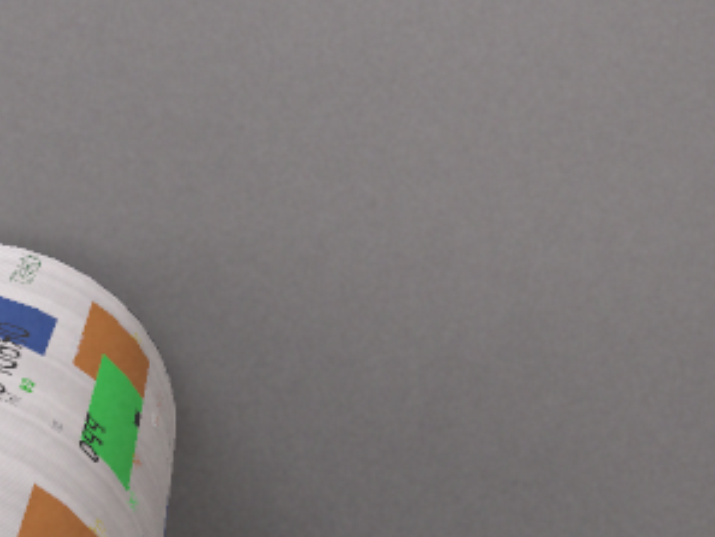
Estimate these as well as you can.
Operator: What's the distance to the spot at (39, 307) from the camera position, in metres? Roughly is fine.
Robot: 0.16 metres.
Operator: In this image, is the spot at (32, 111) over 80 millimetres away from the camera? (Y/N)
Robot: Y.
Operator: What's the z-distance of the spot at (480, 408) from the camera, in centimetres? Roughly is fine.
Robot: 21 centimetres.
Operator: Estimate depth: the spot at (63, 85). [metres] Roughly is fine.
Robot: 0.17 metres.
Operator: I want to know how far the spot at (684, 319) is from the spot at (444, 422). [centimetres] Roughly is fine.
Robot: 5 centimetres.
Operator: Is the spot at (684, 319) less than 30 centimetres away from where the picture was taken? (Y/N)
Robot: Y.
